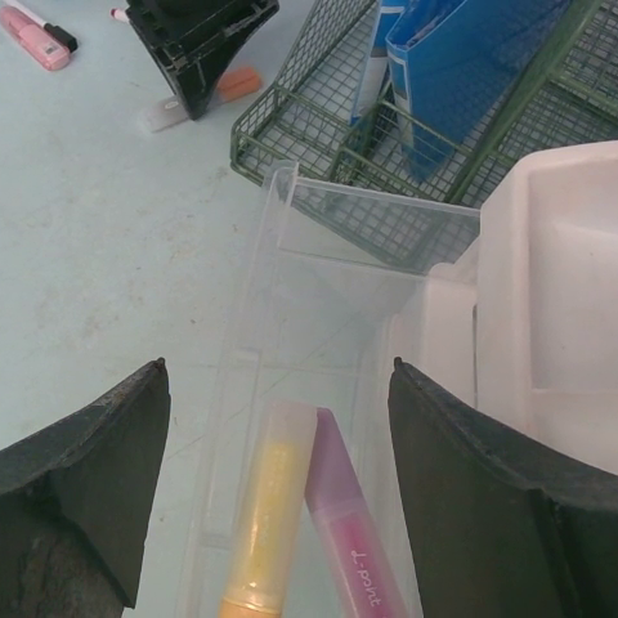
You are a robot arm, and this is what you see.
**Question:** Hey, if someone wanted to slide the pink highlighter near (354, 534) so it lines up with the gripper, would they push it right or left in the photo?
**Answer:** left

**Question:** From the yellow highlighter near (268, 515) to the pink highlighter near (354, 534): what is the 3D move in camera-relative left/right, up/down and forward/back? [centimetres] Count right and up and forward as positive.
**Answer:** [+3.4, -1.1, +0.8]

